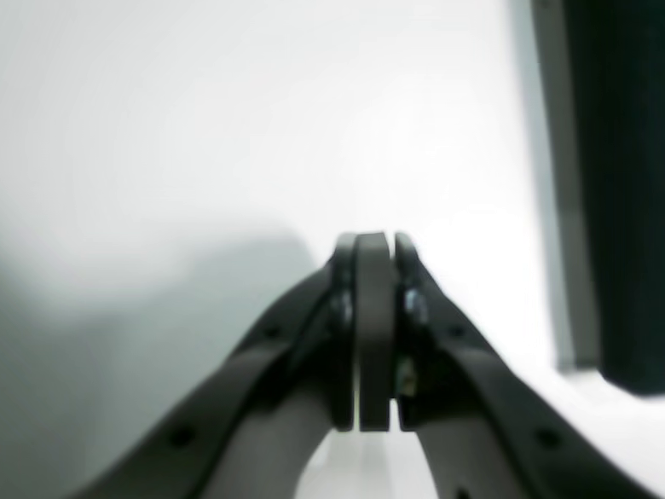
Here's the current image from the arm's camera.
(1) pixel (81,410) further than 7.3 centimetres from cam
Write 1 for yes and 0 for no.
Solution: 1
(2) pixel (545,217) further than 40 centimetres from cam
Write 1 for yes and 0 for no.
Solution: 0
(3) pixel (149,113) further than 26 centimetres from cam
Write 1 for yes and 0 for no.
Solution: 0
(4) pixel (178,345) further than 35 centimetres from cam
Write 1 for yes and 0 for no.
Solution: 0
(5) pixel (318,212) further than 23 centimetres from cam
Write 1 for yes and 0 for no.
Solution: 0
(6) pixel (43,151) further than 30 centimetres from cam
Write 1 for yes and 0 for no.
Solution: 0
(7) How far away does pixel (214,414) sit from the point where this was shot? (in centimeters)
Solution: about 6.5 centimetres
